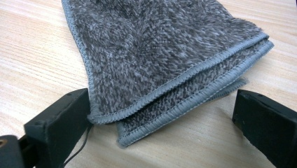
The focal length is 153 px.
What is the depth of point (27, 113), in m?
0.101
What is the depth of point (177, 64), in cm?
8.5
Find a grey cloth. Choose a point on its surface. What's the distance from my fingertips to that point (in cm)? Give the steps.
Where the fingertips would meet: at (160, 92), depth ≈ 11.2 cm
Grey cloth: at (157, 52), depth ≈ 9.3 cm
Ahead = object depth − fingertip depth = 9.3 − 11.2 = -1.9 cm
Right of the fingertips ≈ -0.3 cm
Down from the fingertips ≈ -2.5 cm
Total distance = √(ahead² + right² + down²) = √((-1.9)² + (-0.3)² + (-2.5)²) = 3.2 cm
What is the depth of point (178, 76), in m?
0.082
